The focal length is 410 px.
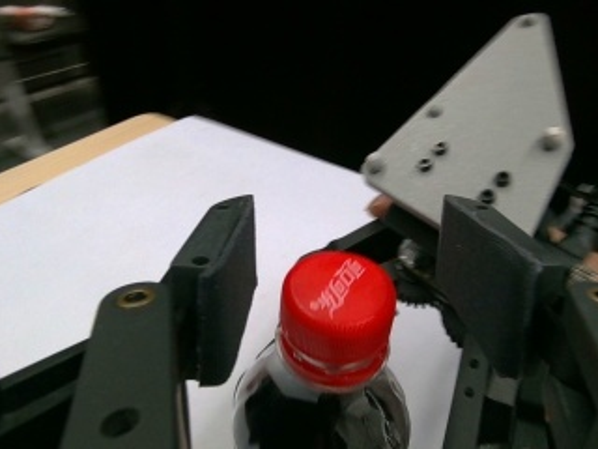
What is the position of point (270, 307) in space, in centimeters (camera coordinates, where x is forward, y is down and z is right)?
(36.9, 7.5, -2.6)

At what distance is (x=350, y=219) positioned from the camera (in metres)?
0.48

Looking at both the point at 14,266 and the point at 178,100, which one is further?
the point at 178,100

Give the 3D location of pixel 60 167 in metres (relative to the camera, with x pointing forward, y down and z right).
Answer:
(0.537, -0.073, -0.306)

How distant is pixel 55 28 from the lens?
155.7 cm

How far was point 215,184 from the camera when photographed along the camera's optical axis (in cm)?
51.3

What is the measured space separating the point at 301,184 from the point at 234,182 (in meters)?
0.09

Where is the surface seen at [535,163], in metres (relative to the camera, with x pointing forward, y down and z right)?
(0.151, -0.023, 0.091)

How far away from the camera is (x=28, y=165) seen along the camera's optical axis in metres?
0.54

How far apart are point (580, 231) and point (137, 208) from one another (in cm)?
42.1

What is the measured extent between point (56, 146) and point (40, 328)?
5.323 ft

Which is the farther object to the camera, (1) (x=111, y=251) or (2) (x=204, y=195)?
(2) (x=204, y=195)

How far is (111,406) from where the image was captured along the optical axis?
5.0cm

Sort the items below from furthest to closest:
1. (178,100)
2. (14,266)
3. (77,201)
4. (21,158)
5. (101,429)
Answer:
(21,158) → (178,100) → (77,201) → (14,266) → (101,429)

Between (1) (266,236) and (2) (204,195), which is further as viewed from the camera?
(2) (204,195)

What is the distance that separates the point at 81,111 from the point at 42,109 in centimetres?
16.8

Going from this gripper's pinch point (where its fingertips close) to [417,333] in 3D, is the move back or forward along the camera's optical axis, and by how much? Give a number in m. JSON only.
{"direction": "forward", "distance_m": 0.246}

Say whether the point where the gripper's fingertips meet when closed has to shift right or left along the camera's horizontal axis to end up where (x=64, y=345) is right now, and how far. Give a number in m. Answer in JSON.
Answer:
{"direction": "left", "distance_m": 0.201}

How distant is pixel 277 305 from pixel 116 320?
1.022 feet

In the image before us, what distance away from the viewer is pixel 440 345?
349mm

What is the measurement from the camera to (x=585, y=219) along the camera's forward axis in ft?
0.67

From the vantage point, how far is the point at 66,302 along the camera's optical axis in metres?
0.36

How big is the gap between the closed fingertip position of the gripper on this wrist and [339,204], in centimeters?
38.8

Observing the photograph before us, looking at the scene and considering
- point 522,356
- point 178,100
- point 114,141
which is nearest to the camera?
point 522,356

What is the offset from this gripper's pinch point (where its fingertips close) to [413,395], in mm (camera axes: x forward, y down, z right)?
(200, 132, 74)

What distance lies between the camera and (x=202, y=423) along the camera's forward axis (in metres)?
0.29

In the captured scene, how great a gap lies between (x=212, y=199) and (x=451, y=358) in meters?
0.31
